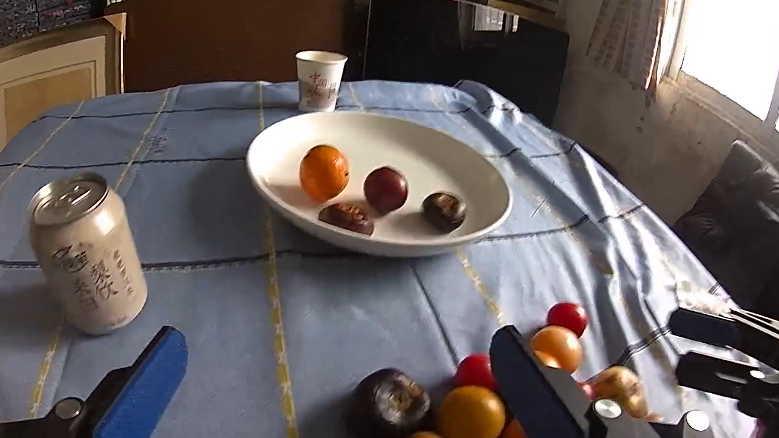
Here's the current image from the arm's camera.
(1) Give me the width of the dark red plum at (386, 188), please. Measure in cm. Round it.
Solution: 4 cm.
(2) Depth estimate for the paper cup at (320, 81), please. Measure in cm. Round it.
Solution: 49 cm.
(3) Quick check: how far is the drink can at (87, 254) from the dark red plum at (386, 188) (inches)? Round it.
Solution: 9 in.
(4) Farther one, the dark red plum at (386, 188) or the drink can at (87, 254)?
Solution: The dark red plum.
